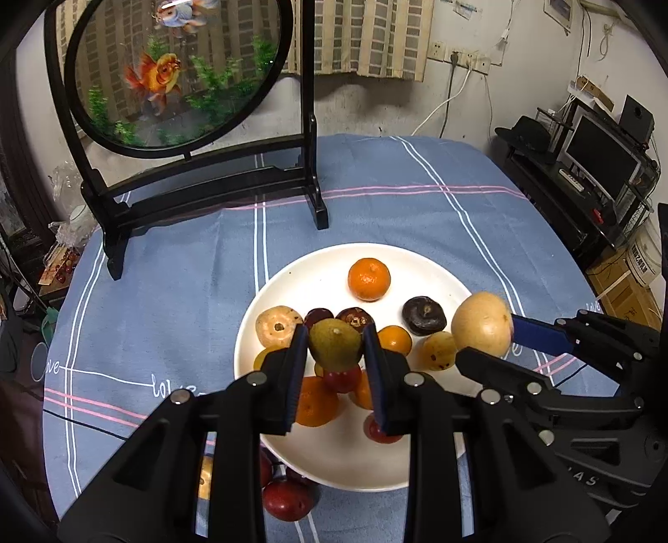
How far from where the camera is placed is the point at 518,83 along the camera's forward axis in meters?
0.756

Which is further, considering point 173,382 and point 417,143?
point 417,143

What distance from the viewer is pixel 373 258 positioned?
0.884ft

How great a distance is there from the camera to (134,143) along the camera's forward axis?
232mm

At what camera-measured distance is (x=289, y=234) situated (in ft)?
1.151

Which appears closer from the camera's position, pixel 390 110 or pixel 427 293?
pixel 427 293

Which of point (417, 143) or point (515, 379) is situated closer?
point (515, 379)

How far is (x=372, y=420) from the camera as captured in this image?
19.6cm

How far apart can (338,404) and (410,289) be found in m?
0.152

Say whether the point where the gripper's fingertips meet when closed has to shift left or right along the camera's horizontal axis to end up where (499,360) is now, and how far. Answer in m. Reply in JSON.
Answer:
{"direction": "right", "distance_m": 0.080}

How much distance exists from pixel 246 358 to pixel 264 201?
261 millimetres

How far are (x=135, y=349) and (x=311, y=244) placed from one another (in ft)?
0.880

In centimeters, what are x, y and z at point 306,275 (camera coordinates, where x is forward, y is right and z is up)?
(27.8, -3.0, -1.2)

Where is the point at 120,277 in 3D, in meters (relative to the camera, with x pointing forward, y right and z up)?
(0.290, -0.323, -0.019)

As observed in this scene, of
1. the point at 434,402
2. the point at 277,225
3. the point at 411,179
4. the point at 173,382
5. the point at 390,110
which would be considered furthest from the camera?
the point at 390,110

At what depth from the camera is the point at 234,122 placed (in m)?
0.270

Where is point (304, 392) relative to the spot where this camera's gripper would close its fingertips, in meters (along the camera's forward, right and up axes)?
(0.052, -0.022, -0.065)

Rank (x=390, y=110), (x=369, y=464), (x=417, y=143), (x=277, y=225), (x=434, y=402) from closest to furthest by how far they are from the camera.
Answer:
1. (x=434, y=402)
2. (x=369, y=464)
3. (x=277, y=225)
4. (x=417, y=143)
5. (x=390, y=110)

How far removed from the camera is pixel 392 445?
0.184 metres

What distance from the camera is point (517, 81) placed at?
75.0 centimetres

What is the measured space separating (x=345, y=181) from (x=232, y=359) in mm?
321

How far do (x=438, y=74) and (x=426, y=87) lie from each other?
86mm

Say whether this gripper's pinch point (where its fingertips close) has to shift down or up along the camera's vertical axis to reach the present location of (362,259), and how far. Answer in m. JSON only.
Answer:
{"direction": "up", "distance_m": 0.040}

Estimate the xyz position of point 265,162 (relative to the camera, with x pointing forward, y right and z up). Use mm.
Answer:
(454, -130, 196)

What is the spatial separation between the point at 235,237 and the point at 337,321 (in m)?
0.269

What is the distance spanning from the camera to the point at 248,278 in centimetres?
29.8

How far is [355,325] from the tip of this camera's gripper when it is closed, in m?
0.112
